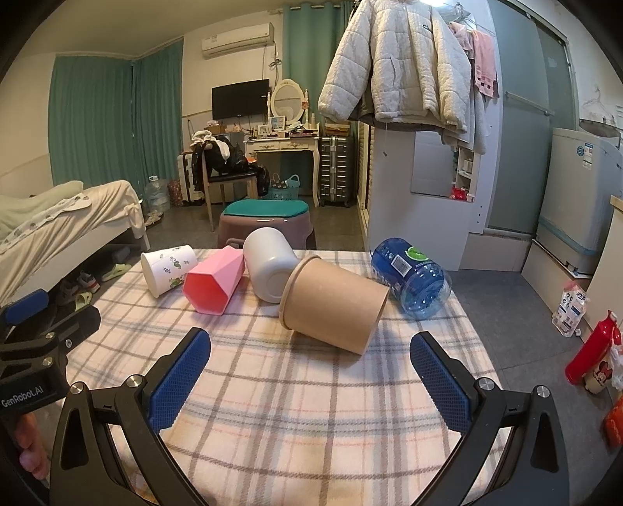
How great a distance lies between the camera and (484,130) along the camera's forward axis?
83.2 centimetres

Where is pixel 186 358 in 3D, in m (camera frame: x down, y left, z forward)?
(0.039, 0.051, 0.082)

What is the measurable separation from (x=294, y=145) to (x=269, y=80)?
1.00 m

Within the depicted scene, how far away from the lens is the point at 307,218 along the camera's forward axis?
826mm

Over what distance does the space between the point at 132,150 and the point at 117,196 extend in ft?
7.97

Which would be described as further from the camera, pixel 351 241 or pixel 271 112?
pixel 271 112

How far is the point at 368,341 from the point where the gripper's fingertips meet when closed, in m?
0.10

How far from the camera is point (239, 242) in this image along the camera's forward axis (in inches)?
30.49

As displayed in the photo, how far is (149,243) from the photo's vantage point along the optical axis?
5.652 feet

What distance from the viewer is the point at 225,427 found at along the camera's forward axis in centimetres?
16.0

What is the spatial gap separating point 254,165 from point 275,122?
938mm

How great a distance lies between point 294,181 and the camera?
204.2cm

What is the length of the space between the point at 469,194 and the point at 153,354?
1500 millimetres

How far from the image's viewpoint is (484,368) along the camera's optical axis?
195 millimetres

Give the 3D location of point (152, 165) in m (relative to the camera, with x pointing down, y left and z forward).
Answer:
(-1.463, 2.422, 2.868)

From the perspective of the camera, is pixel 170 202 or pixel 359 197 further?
pixel 170 202

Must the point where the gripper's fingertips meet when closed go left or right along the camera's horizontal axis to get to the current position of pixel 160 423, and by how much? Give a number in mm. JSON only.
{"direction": "left", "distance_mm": 52}

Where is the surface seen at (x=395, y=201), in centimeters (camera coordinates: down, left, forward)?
(-30.6, -42.9, 115.8)

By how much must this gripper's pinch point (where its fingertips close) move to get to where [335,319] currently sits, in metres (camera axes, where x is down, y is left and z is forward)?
(0.016, -0.020, 0.080)

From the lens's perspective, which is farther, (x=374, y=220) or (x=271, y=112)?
(x=271, y=112)

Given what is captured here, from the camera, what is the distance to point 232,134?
7.844 ft

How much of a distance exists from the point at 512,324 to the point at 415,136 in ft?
3.55

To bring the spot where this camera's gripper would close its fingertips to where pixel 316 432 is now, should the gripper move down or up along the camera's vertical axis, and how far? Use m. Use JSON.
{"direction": "down", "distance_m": 0.104}

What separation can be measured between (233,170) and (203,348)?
188.5 cm

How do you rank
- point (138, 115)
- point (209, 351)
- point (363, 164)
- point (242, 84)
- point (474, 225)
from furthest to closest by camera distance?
point (138, 115)
point (242, 84)
point (363, 164)
point (474, 225)
point (209, 351)

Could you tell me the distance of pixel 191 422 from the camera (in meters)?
0.16

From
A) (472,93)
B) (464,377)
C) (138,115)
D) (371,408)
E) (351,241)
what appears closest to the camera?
(464,377)
